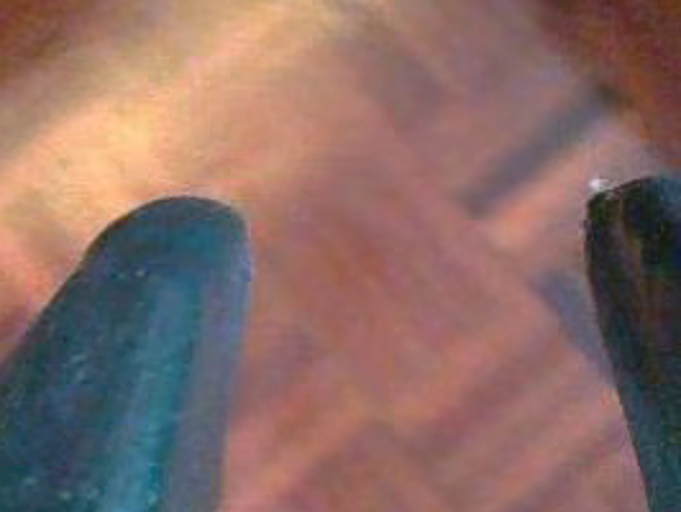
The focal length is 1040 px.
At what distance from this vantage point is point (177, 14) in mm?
645

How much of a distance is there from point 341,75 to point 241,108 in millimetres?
67

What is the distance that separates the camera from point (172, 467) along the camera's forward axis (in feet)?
0.211

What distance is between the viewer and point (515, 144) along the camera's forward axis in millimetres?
643

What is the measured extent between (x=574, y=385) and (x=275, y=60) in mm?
283

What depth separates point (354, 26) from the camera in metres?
0.643

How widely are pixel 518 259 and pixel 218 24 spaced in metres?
0.243

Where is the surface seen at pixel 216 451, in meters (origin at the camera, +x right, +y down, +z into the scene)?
(-0.009, 0.014, 0.078)

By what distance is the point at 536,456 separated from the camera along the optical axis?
0.658 m

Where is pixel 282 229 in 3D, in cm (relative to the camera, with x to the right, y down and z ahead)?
(-3.7, -1.8, 65.6)

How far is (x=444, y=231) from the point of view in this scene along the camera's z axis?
65.1cm

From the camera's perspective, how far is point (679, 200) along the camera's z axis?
0.085 m

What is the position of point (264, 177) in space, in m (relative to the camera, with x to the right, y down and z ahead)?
(-0.048, -0.051, 0.656)

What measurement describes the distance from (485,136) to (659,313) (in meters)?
0.570

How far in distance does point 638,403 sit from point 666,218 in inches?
0.69

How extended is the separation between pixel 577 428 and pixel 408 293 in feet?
0.456

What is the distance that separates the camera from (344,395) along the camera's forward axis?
664 mm

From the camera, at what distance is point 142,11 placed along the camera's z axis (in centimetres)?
64.7
